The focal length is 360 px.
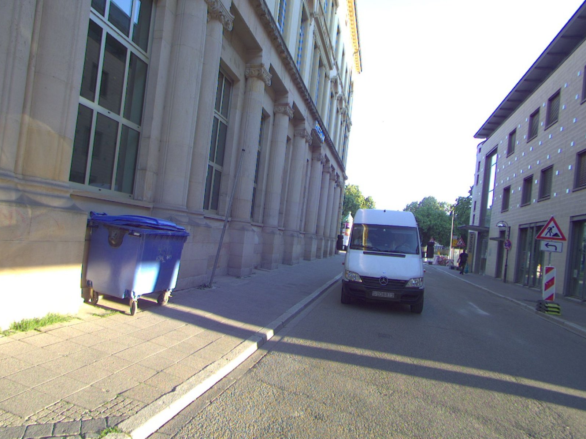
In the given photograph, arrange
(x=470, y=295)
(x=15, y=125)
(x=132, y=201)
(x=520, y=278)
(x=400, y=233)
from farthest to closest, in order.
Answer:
(x=520, y=278) → (x=470, y=295) → (x=400, y=233) → (x=132, y=201) → (x=15, y=125)

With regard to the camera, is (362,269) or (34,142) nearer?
(34,142)

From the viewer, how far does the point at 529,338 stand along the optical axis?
7.64 metres

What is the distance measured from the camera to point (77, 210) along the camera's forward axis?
449 cm

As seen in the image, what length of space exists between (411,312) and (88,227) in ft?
23.4

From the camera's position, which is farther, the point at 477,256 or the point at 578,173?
the point at 477,256

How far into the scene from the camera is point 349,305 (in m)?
8.92

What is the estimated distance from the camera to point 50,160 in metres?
4.13

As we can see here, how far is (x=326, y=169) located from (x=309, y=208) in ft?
14.9

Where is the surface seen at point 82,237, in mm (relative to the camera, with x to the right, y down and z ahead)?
(-2737, 221, 4544)

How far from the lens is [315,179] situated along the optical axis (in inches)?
817

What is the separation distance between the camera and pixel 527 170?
70.7ft

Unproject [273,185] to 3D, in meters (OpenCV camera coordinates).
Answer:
(-0.76, -1.22, 13.34)

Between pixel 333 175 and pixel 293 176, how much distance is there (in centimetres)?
1112

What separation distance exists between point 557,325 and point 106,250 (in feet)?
37.1

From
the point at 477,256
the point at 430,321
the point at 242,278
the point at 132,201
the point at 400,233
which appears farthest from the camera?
the point at 477,256

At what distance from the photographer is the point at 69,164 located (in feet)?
14.5

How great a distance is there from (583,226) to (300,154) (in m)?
12.1

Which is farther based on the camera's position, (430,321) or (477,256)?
(477,256)

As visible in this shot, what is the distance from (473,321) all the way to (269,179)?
7.94m

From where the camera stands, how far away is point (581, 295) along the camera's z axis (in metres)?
14.6

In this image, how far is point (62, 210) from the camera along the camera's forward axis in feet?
13.9

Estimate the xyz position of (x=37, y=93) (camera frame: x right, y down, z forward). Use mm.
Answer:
(-2945, -1400, 4028)
